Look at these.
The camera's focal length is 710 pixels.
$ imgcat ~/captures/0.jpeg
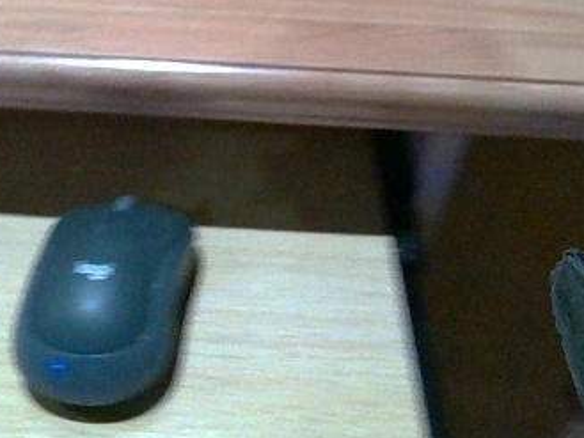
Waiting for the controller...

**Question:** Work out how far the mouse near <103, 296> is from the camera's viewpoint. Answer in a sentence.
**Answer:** The camera is separated from the mouse near <103, 296> by 9.6 inches.

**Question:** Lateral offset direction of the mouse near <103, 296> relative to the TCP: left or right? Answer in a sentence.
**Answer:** Compared with the jaws, the mouse near <103, 296> is off to the left.

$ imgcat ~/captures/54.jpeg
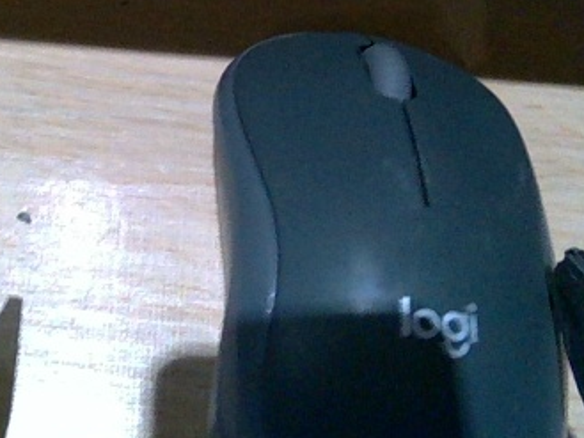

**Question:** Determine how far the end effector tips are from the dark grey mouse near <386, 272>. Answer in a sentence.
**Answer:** The distance from the fingertips to the dark grey mouse near <386, 272> is 0.7 inches.

